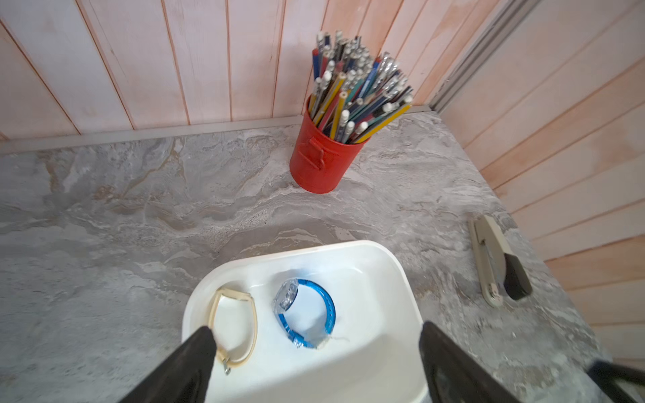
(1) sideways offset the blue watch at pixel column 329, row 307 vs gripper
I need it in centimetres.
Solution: Right by 1.5 cm.
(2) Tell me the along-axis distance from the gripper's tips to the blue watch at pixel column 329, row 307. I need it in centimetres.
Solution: 13.4 cm.
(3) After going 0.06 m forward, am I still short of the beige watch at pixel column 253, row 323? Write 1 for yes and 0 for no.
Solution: 1
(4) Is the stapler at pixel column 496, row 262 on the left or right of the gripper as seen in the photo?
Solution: Right.
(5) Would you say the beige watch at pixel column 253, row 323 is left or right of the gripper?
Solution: Left.
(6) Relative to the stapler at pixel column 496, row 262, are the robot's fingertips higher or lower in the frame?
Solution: Lower.
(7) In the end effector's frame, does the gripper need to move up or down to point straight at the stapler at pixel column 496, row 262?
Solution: Down.
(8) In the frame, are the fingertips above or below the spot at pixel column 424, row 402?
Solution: Above.
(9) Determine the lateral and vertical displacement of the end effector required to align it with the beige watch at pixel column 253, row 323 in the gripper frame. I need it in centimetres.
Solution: Left by 7.2 cm; down by 13.9 cm.
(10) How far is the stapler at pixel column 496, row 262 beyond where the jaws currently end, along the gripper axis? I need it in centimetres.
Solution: 23.6 cm.
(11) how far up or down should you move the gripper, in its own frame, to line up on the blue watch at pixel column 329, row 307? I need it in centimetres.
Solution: Down by 14.2 cm.
